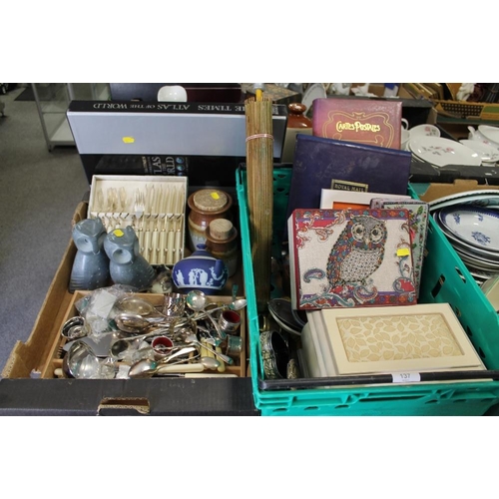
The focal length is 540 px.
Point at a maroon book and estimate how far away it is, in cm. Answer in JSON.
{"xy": [358, 121], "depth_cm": 119.0}
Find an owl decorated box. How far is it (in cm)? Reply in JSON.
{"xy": [350, 258], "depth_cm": 104.0}
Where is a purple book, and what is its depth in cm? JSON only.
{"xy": [344, 170], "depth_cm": 115.1}
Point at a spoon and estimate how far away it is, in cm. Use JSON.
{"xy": [166, 367], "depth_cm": 101.8}
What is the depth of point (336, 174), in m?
1.156
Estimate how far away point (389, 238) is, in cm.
104.9
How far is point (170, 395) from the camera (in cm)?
92.6
